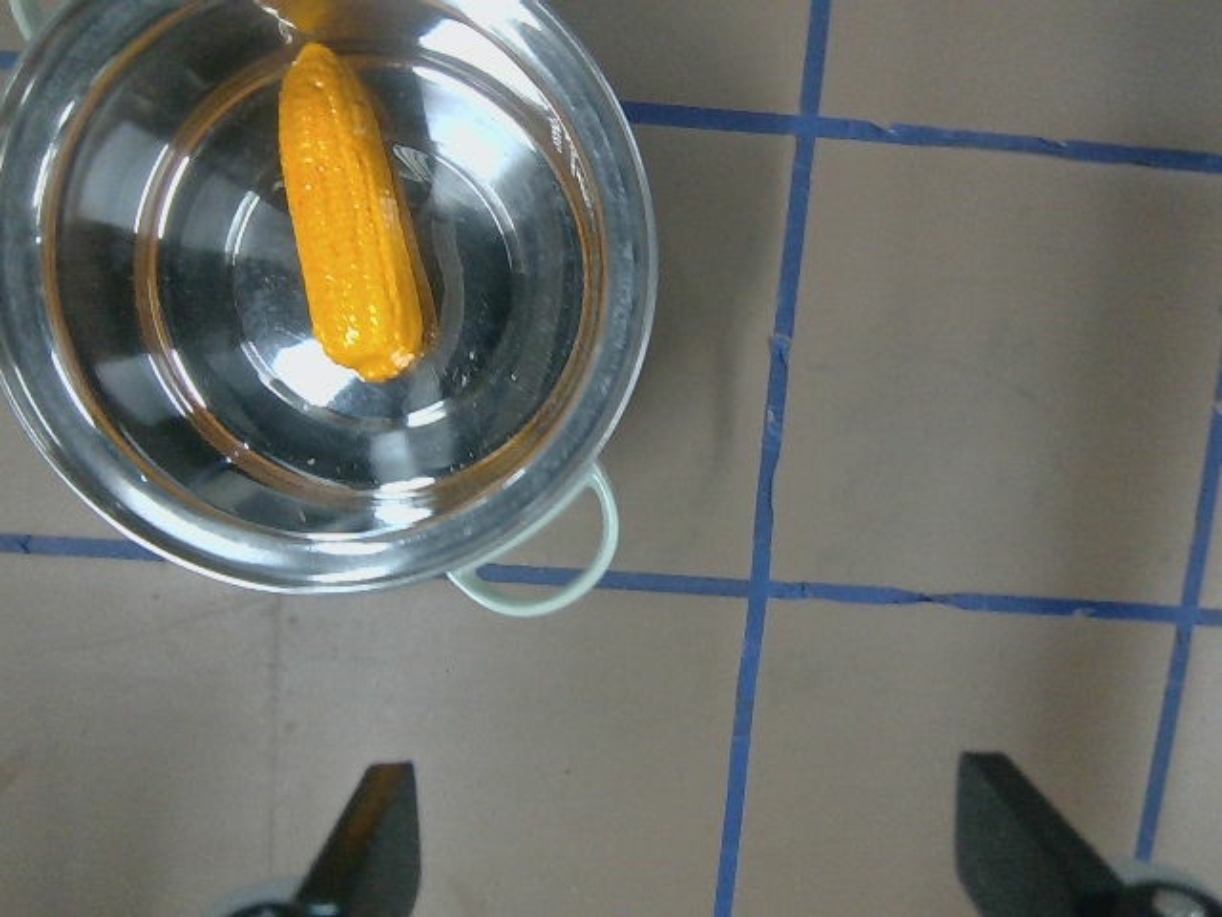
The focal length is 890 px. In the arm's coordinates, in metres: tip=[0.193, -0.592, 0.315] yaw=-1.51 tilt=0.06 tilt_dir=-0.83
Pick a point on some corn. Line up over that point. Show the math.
Corn: at (367, 285)
Where the gripper would land: (618, 533)
Error right in the image: about -0.100 m
Error up in the image: about 0.116 m
Image right, in the arm's axes = (cos(yaw), sin(yaw)) = (cos(-1.51), sin(-1.51)) = (0.061, -0.998)
Image up, in the arm's axes = (-sin(yaw), cos(yaw)) = (0.998, 0.061)
Move = error right * image right + error up * image up = -0.100 * (0.061, -0.998) + 0.116 * (0.998, 0.061) = (0.110, 0.107) m
Target = tip + move = (0.193, -0.592) + (0.110, 0.107) = (0.303, -0.485) m
Distance to move = sqrt(0.110^2 + 0.107^2) = 0.153 m
Lined up already (within 0.02 m)? 0.153 >= 0.02, so no
